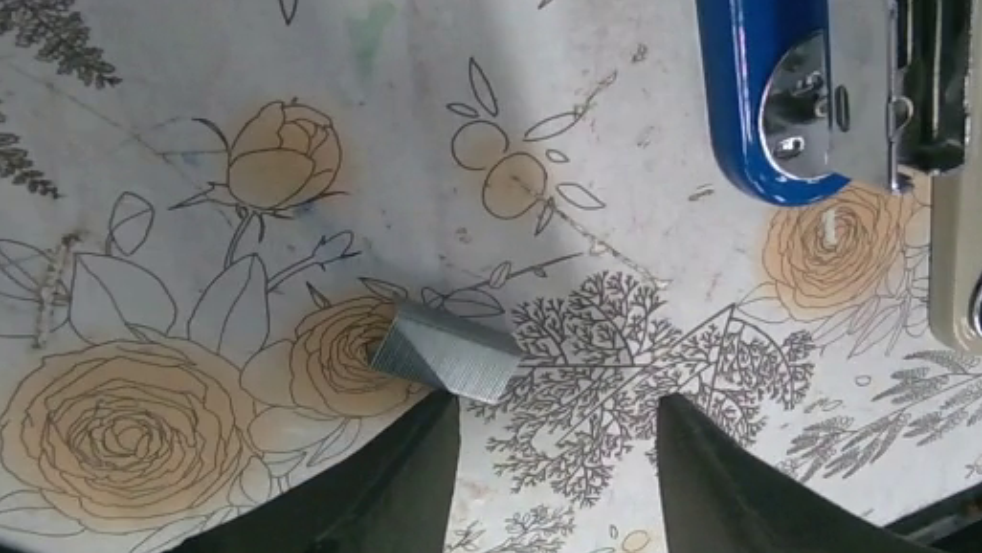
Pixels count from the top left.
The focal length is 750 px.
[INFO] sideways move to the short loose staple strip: Left 20 mm
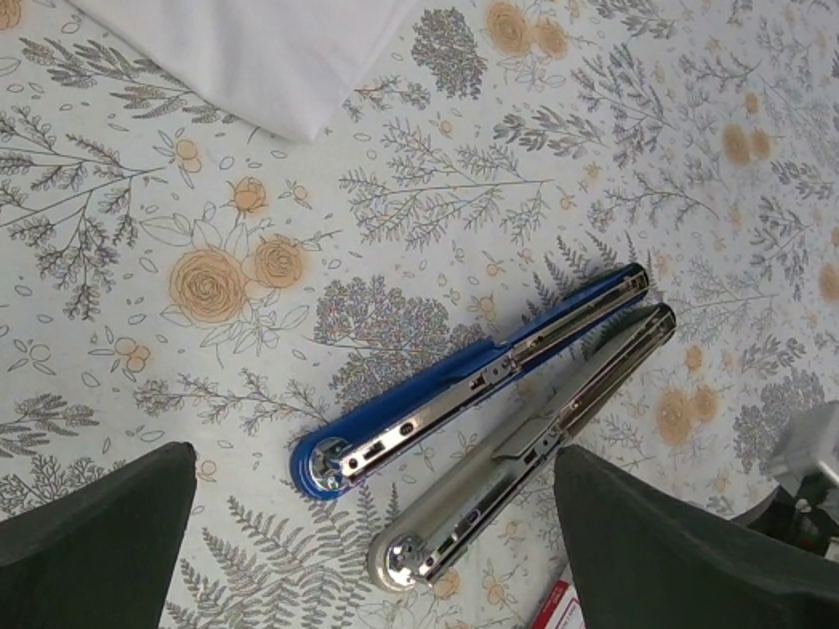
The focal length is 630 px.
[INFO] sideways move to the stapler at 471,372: Right 54 mm
